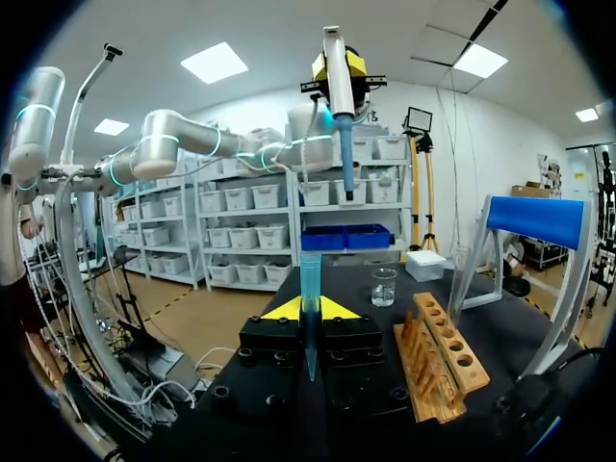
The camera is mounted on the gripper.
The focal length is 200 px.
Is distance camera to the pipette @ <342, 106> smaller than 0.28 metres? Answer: yep
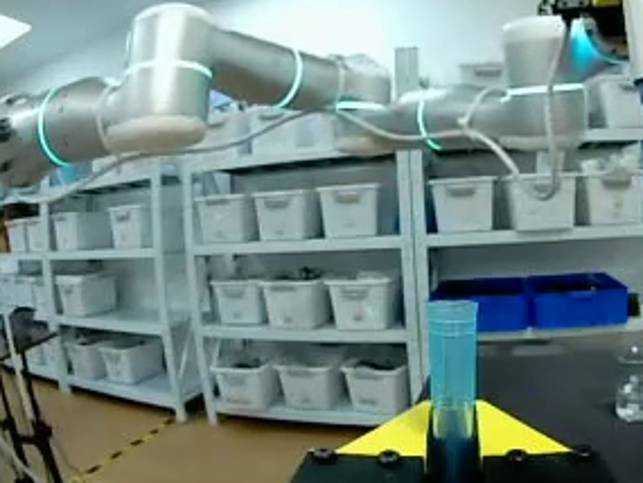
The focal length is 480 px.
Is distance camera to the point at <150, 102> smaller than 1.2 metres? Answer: yep
